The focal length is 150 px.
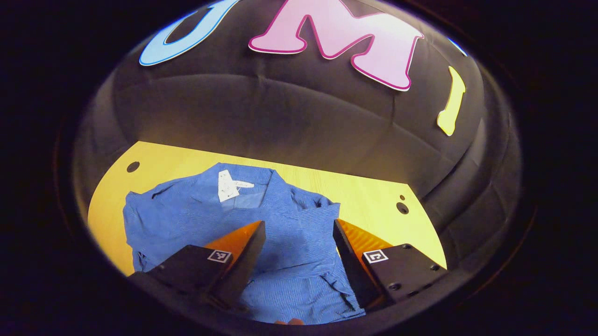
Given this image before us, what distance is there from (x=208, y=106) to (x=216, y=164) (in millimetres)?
171

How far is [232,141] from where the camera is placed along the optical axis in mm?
372

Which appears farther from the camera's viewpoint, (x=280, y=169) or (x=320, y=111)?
(x=280, y=169)

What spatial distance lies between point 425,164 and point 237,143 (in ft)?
2.23

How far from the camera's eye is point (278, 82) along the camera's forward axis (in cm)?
26.1

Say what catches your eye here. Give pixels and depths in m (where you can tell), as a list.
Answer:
- blue shirt [280, 219]
- yellow wooden table [364, 196]: 0.388 m

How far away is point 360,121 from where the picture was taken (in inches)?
12.98

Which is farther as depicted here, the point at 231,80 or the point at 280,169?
the point at 280,169

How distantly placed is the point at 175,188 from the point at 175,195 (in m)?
0.02

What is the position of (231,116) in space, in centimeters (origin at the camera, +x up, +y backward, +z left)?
(15.3, -32.2, 16.6)

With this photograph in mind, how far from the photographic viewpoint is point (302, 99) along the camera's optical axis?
0.29 m

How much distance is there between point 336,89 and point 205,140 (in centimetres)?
37.6

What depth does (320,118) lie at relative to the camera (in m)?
0.32

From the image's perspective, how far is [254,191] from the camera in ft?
1.02

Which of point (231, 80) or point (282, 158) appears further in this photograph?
point (282, 158)

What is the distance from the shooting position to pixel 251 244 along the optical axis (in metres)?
0.10

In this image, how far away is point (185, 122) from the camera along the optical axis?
0.32 meters

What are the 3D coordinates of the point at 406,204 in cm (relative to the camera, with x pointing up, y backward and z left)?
(-12.9, -39.9, -36.6)
